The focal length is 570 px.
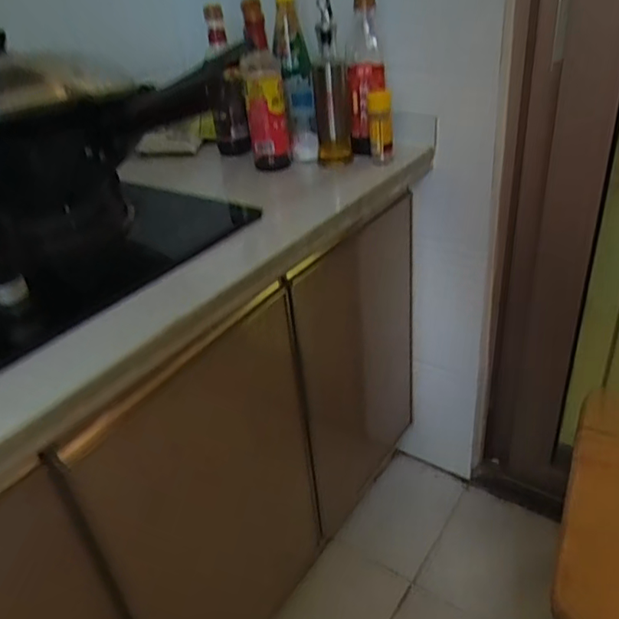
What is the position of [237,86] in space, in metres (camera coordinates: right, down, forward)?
(-0.110, -0.340, 0.864)

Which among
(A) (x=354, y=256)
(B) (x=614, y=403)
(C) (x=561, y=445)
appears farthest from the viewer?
(C) (x=561, y=445)

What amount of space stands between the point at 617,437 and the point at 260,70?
2.460 ft

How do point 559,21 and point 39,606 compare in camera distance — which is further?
point 39,606

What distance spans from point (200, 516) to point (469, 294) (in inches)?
26.02

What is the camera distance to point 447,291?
1.148 m

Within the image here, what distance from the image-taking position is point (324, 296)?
3.569 feet

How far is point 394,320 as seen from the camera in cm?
117.9

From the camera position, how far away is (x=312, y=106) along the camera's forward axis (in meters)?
0.877

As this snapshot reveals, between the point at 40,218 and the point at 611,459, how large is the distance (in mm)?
825

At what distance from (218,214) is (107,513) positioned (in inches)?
20.40

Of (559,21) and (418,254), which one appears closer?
(559,21)

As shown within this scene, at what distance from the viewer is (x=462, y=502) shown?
48.73 inches

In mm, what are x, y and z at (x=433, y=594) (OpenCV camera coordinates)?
(237, 544, 1096)

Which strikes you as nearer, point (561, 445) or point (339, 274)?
point (339, 274)

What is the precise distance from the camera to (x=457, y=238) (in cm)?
105.3

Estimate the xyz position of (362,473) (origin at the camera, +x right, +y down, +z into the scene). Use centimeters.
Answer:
(12.4, 38.2, 133.3)

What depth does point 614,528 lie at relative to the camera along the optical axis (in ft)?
2.377

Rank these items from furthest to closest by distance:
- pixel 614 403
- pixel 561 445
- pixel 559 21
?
pixel 561 445
pixel 614 403
pixel 559 21

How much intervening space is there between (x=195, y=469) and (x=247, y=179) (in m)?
0.480

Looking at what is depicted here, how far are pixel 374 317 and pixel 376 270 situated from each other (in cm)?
13.0

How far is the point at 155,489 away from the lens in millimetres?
923

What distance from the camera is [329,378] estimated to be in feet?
4.019
